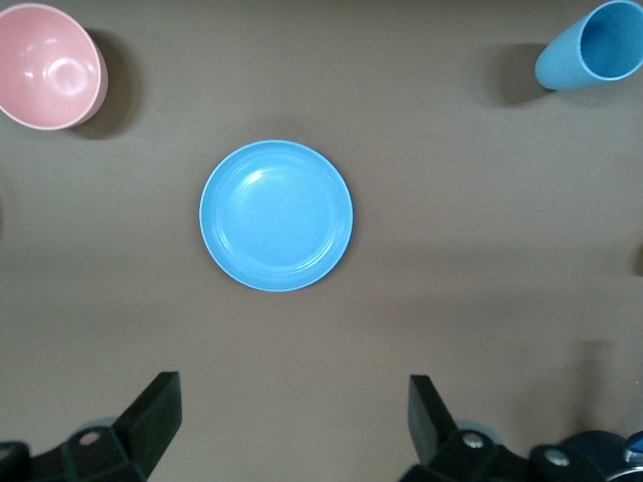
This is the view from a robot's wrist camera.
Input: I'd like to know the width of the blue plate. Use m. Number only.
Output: 0.204
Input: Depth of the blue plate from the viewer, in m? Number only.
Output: 0.527
